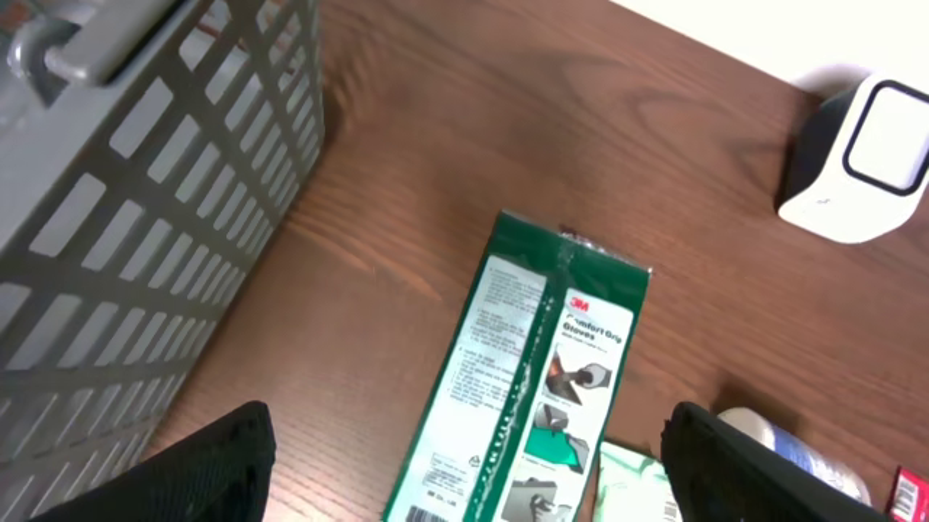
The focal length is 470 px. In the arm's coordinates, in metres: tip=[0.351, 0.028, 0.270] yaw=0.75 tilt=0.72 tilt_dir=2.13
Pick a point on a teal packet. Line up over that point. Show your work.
Teal packet: at (498, 463)
Spot straight below the gripper: (407, 393)
Error right in the picture: about 0.067 m
Error up in the picture: about -0.048 m
Picture right, in the arm's axes = (cos(yaw), sin(yaw)) = (cos(0.75), sin(0.75)) = (0.732, 0.682)
Picture up, in the arm's axes = (-sin(yaw), cos(yaw)) = (-0.682, 0.732)
Move = error right * picture right + error up * picture up = 0.067 * (0.732, 0.682) + (-0.048) * (-0.682, 0.732) = (0.082, 0.011) m
Goal = tip + move = (0.351, 0.028) + (0.082, 0.011) = (0.433, 0.039) m
Distance to move = sqrt(0.082^2 + 0.011^2) = 0.083 m
Already lined up (within 0.02 m)? 0.083 >= 0.02, so no
